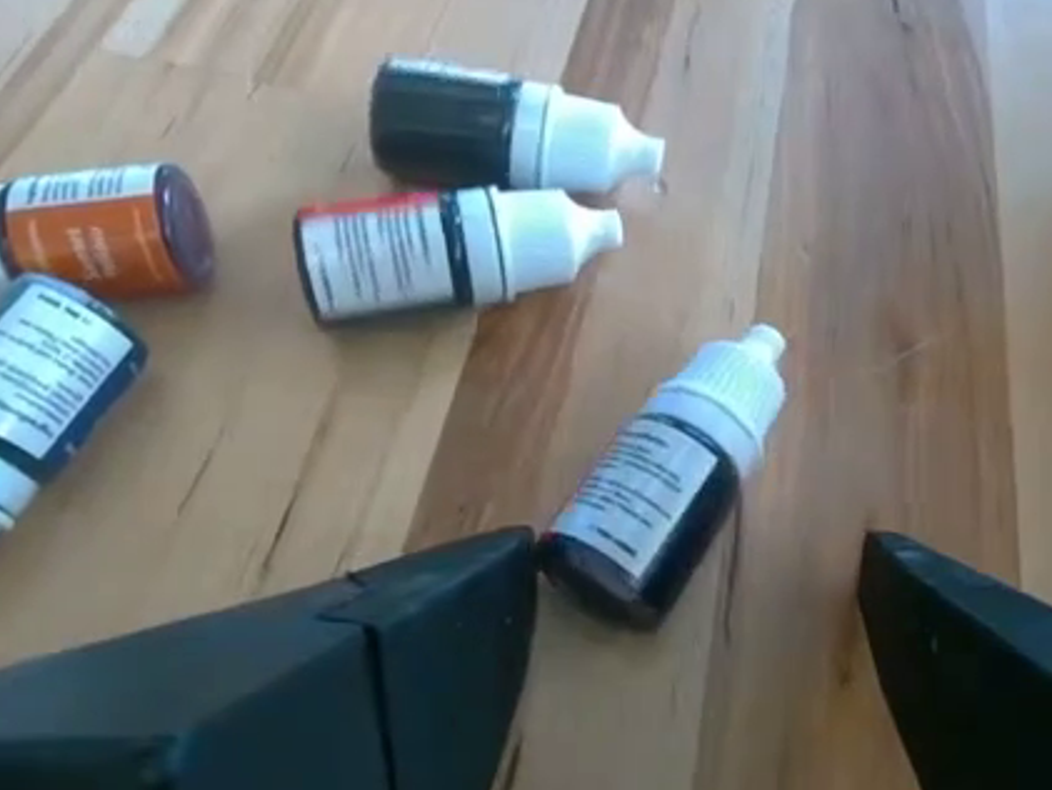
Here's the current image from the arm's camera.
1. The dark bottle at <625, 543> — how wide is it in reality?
17 mm
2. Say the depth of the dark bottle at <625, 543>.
98 mm
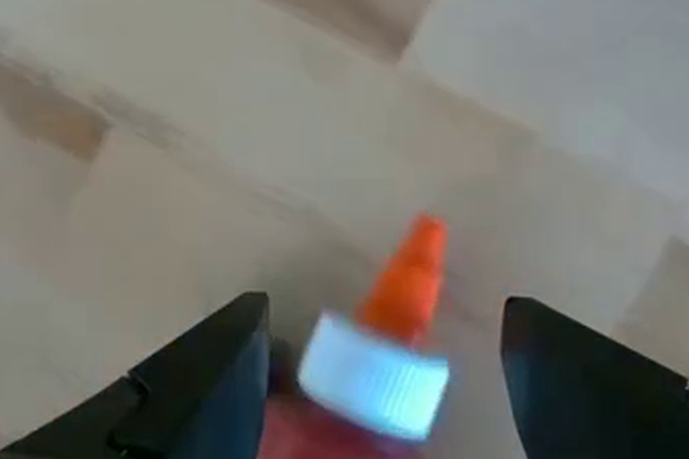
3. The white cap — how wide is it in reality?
16 mm
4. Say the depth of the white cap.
117 mm
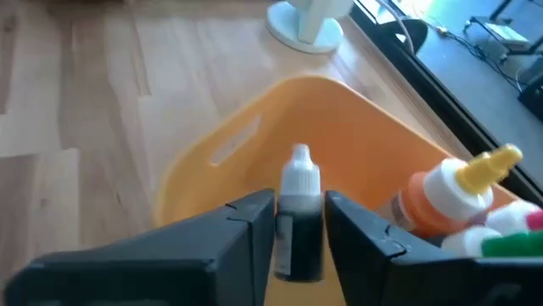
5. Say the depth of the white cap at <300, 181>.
101 mm
